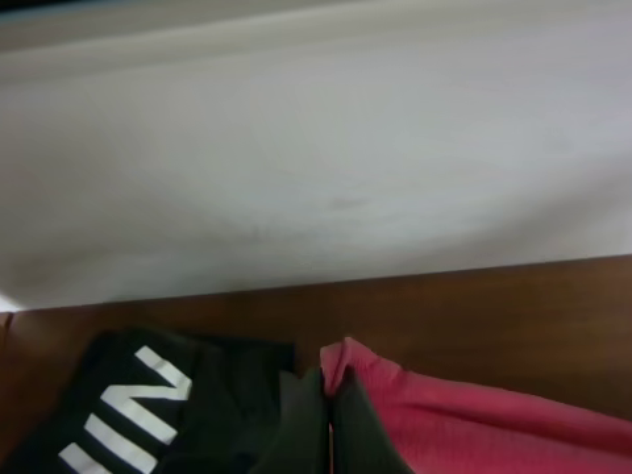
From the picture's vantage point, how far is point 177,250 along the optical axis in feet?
1.764

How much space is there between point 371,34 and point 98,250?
0.416 metres

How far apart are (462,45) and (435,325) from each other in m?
0.352

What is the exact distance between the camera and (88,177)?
1.406ft

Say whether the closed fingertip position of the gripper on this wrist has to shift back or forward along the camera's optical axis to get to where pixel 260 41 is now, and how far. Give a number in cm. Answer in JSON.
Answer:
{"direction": "forward", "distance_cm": 21.9}

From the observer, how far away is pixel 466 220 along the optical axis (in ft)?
1.620

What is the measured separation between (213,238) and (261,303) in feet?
0.447

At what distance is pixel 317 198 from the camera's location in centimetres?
45.8

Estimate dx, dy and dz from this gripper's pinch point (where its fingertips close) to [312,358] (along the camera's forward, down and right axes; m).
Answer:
(0.455, 0.123, -0.007)

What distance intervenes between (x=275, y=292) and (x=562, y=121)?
0.412 meters

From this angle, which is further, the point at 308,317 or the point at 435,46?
the point at 308,317

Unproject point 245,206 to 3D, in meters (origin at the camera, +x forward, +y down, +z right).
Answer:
(0.469, -0.033, -0.076)

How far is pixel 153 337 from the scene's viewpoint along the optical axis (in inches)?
18.85

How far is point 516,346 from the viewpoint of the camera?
0.516 metres

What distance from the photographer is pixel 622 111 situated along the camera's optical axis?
36.5cm

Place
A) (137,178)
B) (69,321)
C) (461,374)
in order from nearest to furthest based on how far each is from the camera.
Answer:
(137,178)
(461,374)
(69,321)

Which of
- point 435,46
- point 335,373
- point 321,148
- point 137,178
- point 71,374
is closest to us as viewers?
point 335,373

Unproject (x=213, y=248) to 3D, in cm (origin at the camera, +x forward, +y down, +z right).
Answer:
(53.4, 1.4, -12.5)

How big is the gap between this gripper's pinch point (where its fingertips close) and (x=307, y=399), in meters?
0.021

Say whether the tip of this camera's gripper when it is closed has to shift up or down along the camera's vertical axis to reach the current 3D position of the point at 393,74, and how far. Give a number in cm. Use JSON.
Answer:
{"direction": "up", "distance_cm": 16.3}

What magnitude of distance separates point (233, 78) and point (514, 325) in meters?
0.441

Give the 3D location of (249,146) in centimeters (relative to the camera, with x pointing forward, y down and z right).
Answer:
(39.9, -8.3, -6.1)

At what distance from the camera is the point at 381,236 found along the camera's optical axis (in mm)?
517

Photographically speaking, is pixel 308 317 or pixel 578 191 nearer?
pixel 578 191

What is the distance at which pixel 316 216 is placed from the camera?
1.587 ft

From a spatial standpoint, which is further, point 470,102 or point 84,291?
point 84,291

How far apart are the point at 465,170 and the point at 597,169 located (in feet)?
0.456
